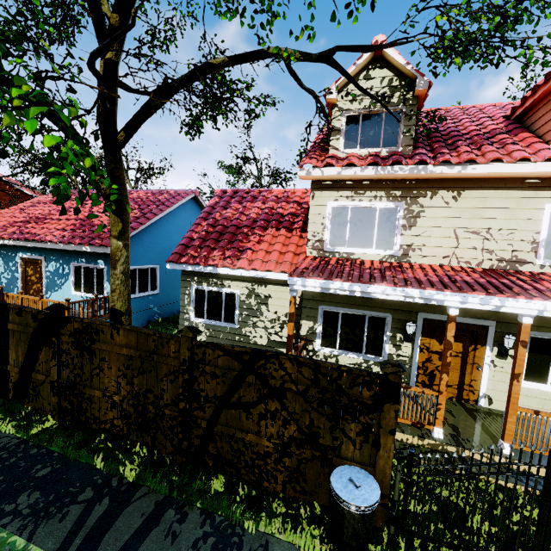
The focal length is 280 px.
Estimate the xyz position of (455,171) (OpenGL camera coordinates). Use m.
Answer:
(4.22, 2.43, -6.45)

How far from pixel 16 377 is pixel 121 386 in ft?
10.4

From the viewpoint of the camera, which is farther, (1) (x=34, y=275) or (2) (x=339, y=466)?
(1) (x=34, y=275)

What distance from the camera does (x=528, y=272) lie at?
6484 mm

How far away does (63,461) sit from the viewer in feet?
16.7

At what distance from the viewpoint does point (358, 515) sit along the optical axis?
3545 millimetres

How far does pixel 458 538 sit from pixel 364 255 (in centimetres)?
572

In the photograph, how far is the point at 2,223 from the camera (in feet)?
45.2

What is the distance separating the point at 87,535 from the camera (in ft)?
12.7

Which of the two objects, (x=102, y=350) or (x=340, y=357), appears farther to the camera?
(x=340, y=357)

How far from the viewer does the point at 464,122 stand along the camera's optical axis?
8281 millimetres

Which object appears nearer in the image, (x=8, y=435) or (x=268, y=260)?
(x=8, y=435)

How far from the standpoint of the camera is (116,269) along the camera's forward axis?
7113mm

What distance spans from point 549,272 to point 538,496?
15.2ft

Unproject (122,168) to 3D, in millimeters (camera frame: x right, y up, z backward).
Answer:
(-3811, 2673, -6871)

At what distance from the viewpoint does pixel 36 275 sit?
12836mm

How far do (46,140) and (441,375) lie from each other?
698 centimetres

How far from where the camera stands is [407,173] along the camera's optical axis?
6746mm

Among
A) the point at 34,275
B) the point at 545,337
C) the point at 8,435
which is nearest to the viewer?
the point at 8,435

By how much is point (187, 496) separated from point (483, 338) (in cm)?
741

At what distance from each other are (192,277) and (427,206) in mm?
8043

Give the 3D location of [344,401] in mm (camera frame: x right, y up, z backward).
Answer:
(1040, -1892, -4133)

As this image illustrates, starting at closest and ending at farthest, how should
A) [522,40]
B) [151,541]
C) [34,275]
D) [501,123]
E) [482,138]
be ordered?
[151,541]
[522,40]
[482,138]
[501,123]
[34,275]
